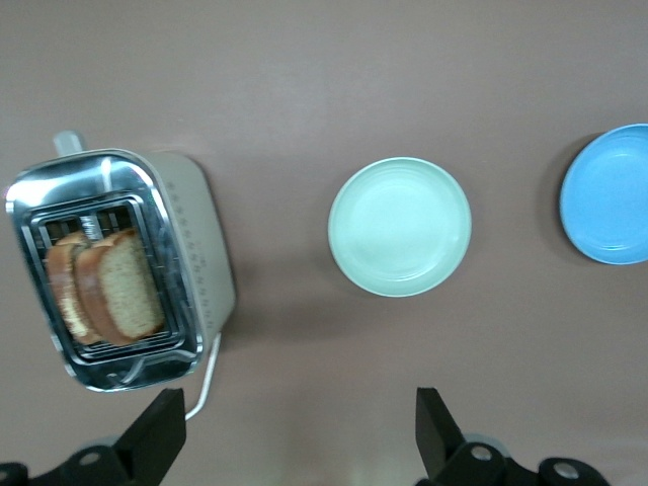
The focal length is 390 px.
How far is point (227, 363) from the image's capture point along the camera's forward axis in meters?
0.614

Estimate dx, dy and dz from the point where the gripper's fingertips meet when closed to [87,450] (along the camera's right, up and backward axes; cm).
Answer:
(-5.5, 0.7, 5.9)

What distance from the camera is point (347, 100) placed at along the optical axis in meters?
0.536

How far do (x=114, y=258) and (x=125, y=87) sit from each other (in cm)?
28.2

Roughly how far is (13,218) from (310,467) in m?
0.561

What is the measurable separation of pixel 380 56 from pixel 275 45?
0.140m

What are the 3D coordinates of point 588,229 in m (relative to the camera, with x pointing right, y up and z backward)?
(0.387, 0.026, -0.575)

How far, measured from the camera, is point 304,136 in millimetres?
545

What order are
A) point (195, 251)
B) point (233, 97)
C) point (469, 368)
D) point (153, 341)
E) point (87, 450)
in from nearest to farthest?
point (87, 450)
point (153, 341)
point (195, 251)
point (233, 97)
point (469, 368)

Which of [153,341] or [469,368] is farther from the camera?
[469,368]

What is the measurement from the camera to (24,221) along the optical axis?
14.87 inches

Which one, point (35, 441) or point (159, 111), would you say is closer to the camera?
point (159, 111)

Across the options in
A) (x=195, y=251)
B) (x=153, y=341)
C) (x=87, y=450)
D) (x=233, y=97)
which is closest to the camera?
(x=87, y=450)

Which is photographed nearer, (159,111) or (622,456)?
(159,111)

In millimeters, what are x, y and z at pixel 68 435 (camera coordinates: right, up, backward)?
(-422, -307, -633)

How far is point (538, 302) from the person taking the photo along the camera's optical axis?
1.982ft

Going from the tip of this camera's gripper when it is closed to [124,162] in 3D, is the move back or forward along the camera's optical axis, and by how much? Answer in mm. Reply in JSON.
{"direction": "forward", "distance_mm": 204}

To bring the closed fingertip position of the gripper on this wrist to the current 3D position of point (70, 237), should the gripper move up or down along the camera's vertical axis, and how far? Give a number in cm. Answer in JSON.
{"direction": "up", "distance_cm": 7.2}

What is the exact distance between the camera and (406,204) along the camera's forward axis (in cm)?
56.4

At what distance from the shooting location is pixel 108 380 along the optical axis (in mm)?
413

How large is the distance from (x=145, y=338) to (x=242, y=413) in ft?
0.954

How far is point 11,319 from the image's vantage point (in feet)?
1.936

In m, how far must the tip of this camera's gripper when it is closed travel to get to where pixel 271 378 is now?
0.486

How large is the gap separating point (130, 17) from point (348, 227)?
1.313 feet

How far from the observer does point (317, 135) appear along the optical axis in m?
0.545

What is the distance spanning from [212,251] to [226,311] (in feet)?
0.278

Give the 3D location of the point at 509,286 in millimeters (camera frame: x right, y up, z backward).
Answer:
(279, -59, -598)
